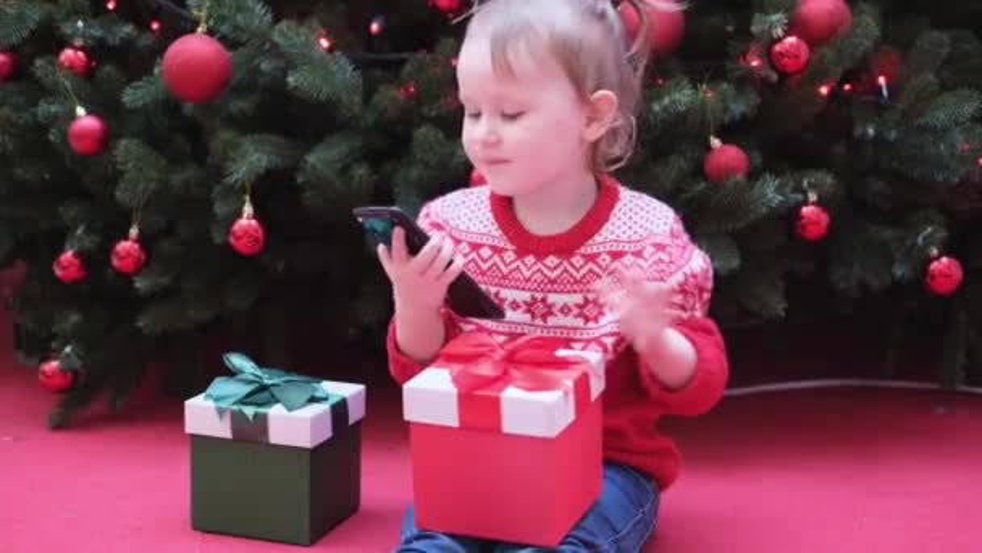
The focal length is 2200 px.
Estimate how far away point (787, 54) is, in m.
2.33
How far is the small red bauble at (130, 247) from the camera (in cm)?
241.4
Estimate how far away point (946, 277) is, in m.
2.42
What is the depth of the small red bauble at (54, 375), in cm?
250.8
